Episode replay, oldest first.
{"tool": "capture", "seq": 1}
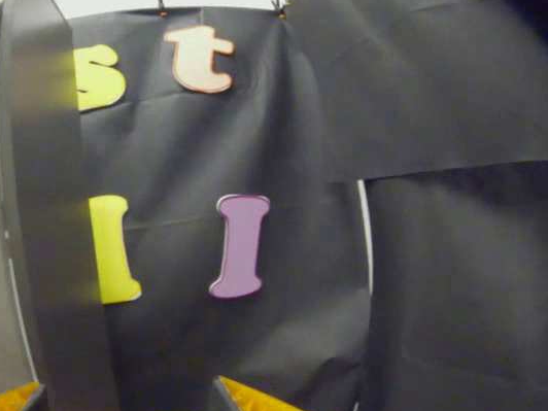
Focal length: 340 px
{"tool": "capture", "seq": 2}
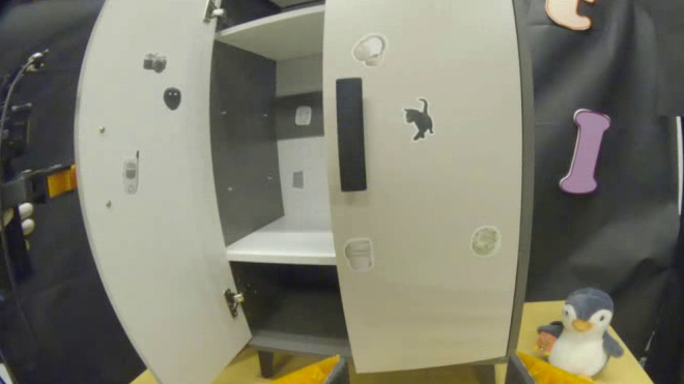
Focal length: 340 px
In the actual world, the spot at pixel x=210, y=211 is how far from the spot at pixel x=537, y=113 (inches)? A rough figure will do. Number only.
35
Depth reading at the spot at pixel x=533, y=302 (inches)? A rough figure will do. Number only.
33
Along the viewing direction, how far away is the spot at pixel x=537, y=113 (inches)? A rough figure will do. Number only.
33
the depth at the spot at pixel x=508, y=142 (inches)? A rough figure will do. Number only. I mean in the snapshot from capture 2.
15
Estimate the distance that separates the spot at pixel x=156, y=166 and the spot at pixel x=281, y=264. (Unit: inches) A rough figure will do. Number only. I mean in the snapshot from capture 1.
17
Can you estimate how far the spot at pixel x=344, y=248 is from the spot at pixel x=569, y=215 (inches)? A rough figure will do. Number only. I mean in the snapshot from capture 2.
32
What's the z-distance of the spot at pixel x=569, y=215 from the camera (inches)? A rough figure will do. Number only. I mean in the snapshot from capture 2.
33
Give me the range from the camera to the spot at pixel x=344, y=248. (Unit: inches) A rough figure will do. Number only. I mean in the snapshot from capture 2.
16
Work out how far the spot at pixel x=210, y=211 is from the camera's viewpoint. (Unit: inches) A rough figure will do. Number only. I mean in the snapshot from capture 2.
22
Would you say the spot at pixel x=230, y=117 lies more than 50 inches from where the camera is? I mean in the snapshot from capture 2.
nope
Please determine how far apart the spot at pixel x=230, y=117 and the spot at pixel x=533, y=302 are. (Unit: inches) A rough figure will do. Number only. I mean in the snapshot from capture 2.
39
